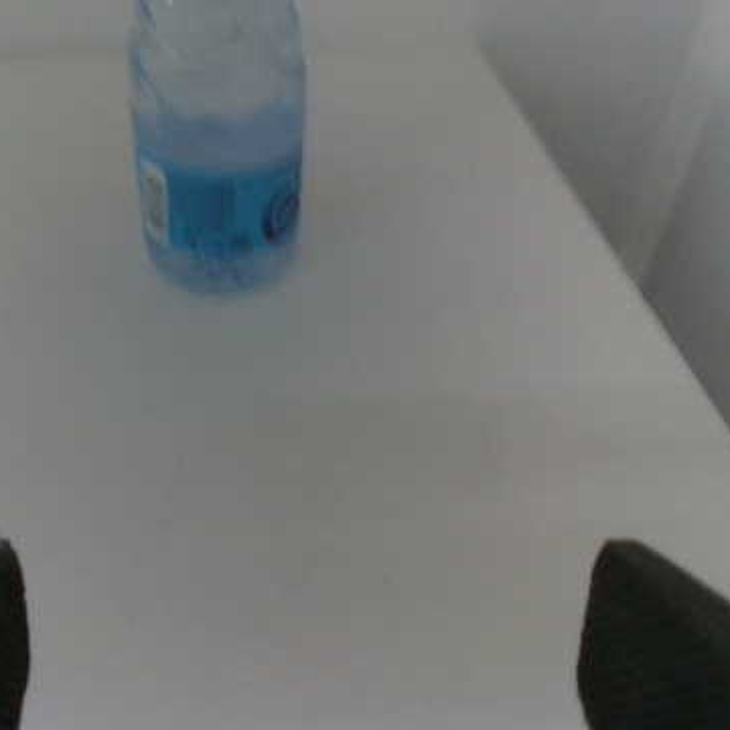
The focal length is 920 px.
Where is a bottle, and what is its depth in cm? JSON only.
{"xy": [215, 51], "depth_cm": 31.0}
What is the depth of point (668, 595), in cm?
9.7
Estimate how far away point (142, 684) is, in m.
0.257
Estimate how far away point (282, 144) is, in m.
0.334
